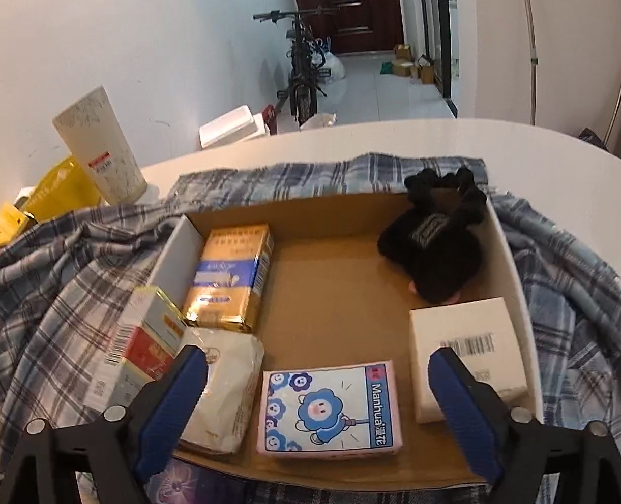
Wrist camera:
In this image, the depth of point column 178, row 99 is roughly 112.9cm.
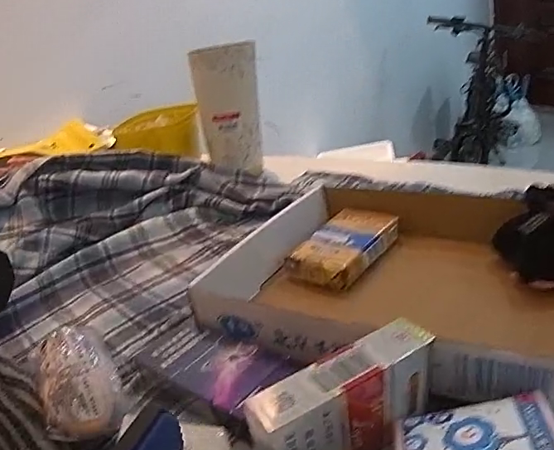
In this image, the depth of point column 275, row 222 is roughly 39.6cm.
